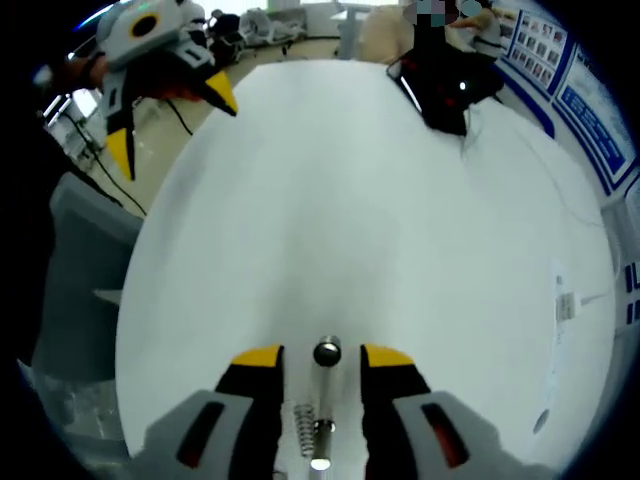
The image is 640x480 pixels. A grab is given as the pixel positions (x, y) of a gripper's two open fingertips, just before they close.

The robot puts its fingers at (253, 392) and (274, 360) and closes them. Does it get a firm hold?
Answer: No

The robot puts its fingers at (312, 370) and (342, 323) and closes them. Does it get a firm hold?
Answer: Yes

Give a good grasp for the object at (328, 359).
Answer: [[300, 344], [356, 352]]

